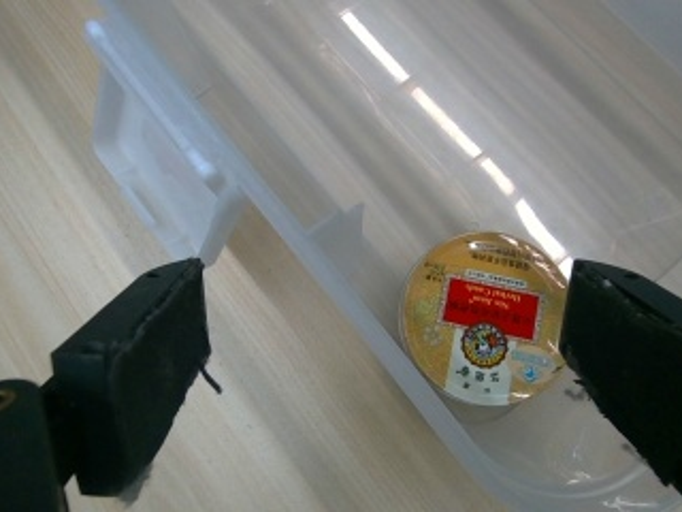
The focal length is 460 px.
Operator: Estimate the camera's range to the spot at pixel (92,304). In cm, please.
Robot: About 21.4 centimeters
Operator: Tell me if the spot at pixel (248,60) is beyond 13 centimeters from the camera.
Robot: Yes
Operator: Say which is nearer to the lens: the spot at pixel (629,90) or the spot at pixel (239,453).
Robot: The spot at pixel (239,453)
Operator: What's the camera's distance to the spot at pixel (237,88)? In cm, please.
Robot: About 23.5 centimeters
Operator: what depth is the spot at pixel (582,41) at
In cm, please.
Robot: About 23.7 centimeters
